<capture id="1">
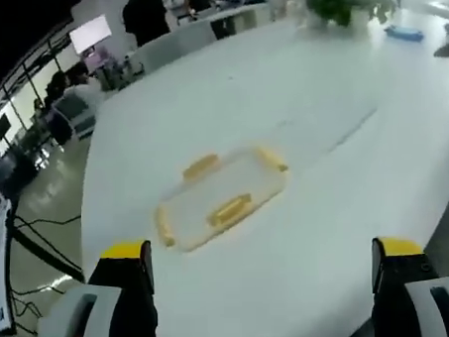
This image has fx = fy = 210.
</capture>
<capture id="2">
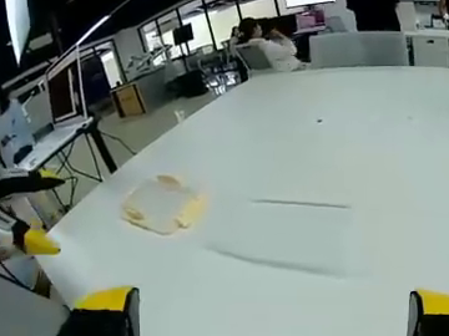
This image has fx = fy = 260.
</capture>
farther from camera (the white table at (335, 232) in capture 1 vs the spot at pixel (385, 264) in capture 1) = The white table at (335, 232) in capture 1
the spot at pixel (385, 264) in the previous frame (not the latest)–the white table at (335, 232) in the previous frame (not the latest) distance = 15.2 centimetres
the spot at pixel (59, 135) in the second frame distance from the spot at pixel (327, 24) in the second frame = 296.4 centimetres
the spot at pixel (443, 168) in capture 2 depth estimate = 30.4 centimetres
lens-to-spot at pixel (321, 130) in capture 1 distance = 31.7 centimetres
